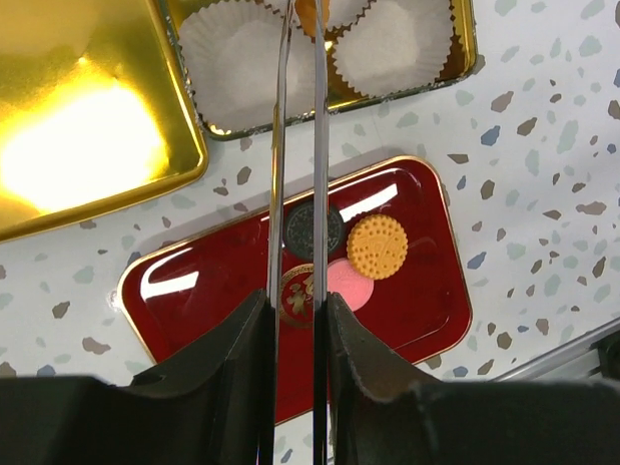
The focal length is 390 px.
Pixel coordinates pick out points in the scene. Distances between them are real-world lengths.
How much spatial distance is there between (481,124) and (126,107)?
25.3 cm

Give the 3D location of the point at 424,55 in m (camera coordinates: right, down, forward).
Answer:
(0.076, -0.118, 0.257)

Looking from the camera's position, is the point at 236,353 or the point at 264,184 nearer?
the point at 236,353

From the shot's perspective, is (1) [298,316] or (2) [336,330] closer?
(2) [336,330]

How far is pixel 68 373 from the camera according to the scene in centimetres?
29.0

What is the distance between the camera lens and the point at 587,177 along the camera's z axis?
32.5 cm

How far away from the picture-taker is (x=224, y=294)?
29.3 cm

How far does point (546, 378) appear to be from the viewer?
373mm

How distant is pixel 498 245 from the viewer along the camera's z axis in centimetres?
32.6

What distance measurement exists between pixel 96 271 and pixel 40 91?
0.392 ft

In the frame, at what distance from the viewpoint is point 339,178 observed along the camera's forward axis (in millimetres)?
272

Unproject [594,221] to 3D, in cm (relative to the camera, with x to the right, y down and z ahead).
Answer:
(25.3, -0.9, 33.8)

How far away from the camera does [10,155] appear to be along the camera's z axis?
246mm

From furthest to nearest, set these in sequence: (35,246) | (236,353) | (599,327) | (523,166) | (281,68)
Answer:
(599,327) > (523,166) > (35,246) > (281,68) > (236,353)

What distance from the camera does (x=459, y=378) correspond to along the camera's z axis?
0.355m

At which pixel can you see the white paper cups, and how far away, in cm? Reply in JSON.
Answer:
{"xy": [236, 55], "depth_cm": 24.3}

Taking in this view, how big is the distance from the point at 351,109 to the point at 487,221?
155 millimetres

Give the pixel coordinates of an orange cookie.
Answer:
[305, 2]

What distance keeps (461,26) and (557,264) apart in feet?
0.743
